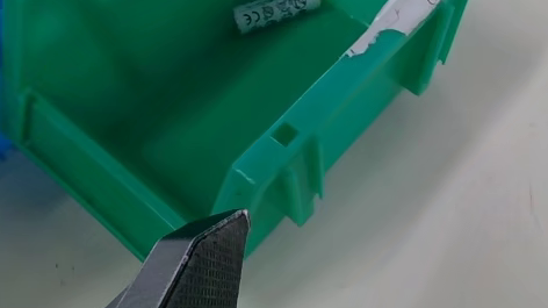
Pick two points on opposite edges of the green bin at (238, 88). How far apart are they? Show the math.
Physical size ≈ 19.1 cm
Opposite edges: (0, 88), (425, 88)
Size in pixels = 425 − 0 = 425 px
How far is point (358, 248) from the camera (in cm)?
20.6
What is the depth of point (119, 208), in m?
0.176
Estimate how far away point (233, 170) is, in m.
0.150
